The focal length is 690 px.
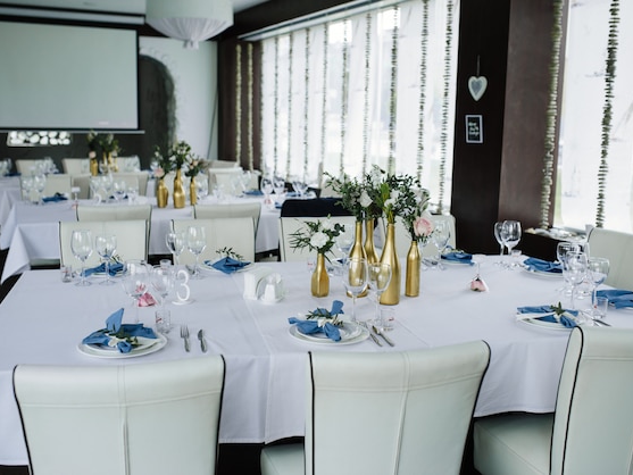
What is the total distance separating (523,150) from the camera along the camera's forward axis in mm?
5543

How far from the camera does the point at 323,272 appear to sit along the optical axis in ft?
9.78

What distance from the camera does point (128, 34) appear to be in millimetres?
12133

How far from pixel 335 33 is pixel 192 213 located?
4.44 meters

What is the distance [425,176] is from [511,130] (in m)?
1.74

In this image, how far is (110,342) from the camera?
2.24 meters

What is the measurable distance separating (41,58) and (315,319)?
10.8 metres

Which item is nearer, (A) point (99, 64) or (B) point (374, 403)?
(B) point (374, 403)

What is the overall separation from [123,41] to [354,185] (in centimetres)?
1043

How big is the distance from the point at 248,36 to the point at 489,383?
31.4 ft

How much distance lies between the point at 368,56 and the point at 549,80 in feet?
9.83

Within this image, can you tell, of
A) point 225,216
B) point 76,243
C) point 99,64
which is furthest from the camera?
point 99,64

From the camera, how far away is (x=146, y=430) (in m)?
1.71

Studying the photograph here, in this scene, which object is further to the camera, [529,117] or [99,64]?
[99,64]

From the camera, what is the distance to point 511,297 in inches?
121

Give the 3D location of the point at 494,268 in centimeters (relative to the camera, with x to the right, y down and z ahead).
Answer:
(95, 17, 366)

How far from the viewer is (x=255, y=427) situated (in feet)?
7.33

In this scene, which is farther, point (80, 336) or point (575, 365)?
point (80, 336)

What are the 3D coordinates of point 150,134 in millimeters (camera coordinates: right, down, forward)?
(-3026, -1876, 12508)

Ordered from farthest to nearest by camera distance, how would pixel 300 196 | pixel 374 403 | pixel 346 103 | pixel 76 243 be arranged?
1. pixel 346 103
2. pixel 300 196
3. pixel 76 243
4. pixel 374 403

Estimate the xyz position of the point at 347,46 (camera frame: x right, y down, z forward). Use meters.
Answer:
(0.38, -2.39, 8.56)

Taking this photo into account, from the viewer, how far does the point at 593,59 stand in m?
5.15

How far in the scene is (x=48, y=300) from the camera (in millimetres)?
2858
